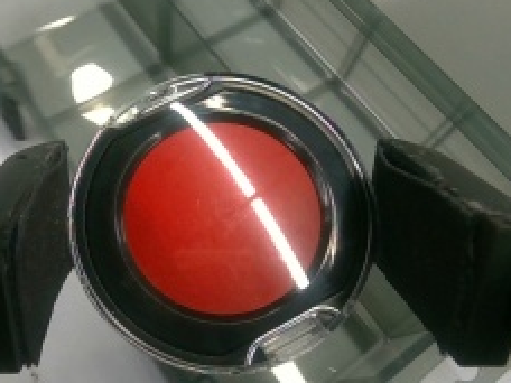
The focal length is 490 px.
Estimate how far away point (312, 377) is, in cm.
16.6
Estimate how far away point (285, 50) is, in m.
0.226
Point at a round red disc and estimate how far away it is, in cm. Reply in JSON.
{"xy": [220, 202], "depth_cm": 8.8}
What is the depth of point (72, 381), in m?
0.165
